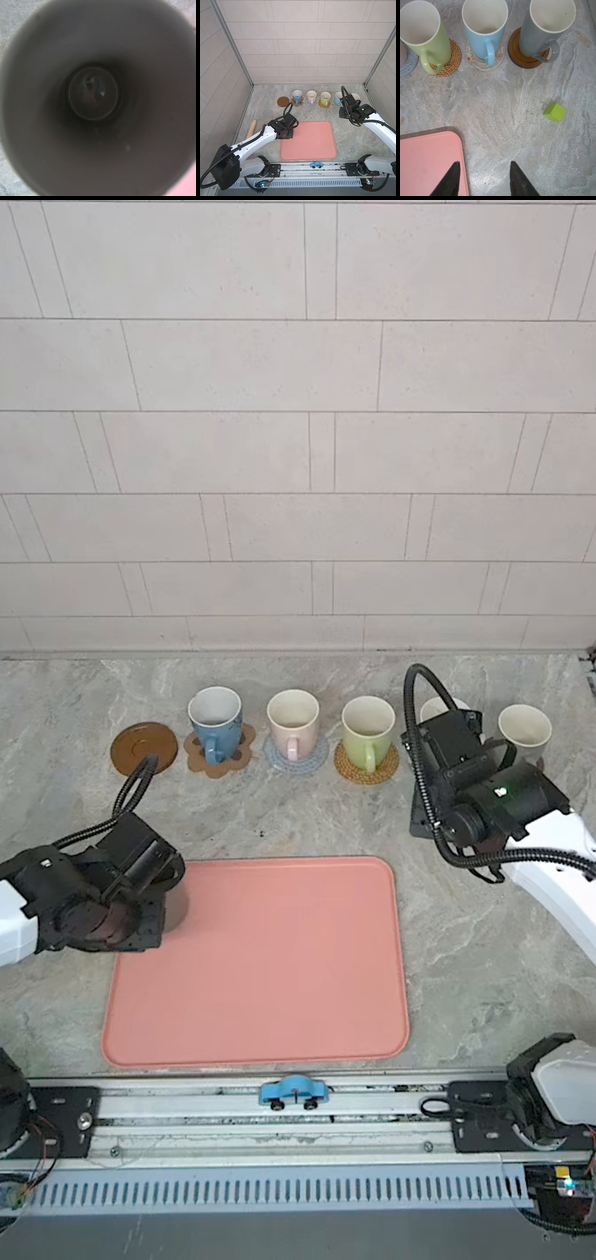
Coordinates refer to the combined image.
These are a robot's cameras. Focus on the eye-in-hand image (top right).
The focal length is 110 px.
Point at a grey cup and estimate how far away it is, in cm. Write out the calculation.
Pixel: (543, 34)
Endpoints: (524, 19), (563, 33)
Span in the image = √((563 − 524)² + (33 − 19)²) = 41 px
True span ≈ 7.5 cm
Distance = focal length × true span / span in the image = 110 × 7.5 / 41 = 20.1 cm
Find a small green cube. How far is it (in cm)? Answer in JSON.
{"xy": [555, 112], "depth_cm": 25.5}
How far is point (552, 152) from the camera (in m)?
0.274
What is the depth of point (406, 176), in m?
0.274
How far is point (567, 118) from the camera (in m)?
0.283
